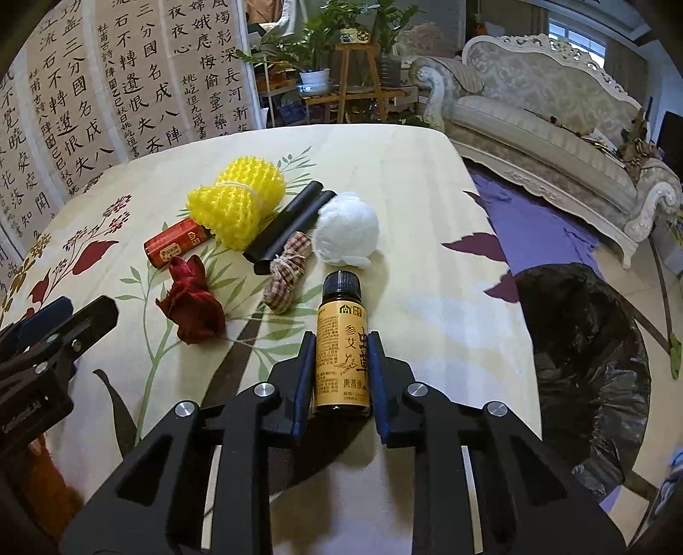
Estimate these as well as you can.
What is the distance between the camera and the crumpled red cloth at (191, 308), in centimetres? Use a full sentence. The camera sees the crumpled red cloth at (191, 308) at a depth of 11.2 centimetres.
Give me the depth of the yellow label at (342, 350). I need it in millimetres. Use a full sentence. From the lens, the yellow label at (342, 350) is about 104 millimetres away.
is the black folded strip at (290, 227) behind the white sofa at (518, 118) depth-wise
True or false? False.
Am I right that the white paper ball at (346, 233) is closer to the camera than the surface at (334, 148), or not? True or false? True.
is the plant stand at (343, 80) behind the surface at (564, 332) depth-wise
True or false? True.
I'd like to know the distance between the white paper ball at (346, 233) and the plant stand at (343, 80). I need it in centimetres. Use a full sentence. The segment joining the white paper ball at (346, 233) and the plant stand at (343, 80) has a length of 126.9 centimetres.
